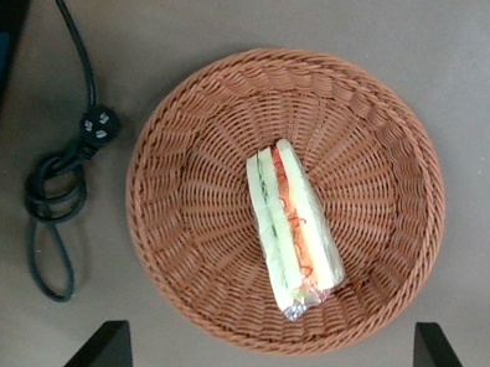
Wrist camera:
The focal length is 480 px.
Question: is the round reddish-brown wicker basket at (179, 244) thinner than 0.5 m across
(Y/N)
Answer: Y

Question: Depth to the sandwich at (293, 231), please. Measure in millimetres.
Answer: Around 400 mm.

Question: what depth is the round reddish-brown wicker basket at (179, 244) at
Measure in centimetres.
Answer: 48.7 cm from the camera.

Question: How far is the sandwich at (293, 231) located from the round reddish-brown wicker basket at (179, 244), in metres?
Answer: ~0.149 m

